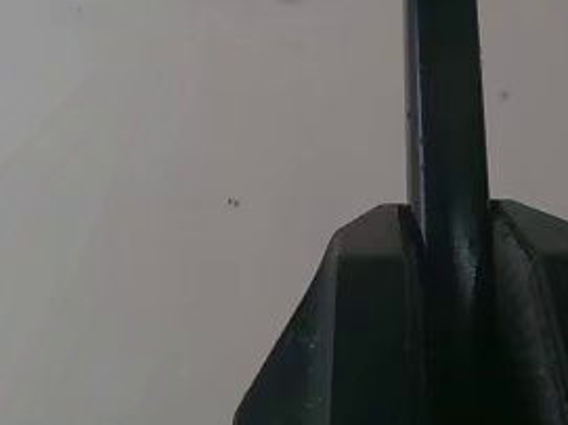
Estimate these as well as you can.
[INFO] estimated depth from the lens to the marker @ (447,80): 4 inches.
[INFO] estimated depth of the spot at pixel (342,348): 3 inches.
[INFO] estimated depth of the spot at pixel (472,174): 3 inches.
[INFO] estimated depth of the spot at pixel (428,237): 3 inches.
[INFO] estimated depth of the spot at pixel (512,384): 3 inches.
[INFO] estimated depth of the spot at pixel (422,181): 4 inches.
